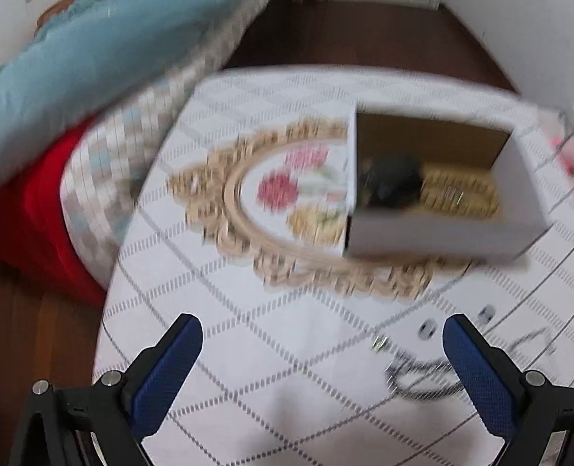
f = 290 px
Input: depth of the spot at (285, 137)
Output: 33.5 centimeters
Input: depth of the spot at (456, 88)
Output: 35.9 centimeters
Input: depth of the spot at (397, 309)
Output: 22.8 centimeters
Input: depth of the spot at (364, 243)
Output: 23.3 centimeters
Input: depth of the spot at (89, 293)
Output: 42.3 centimeters
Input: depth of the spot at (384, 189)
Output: 24.4 centimeters
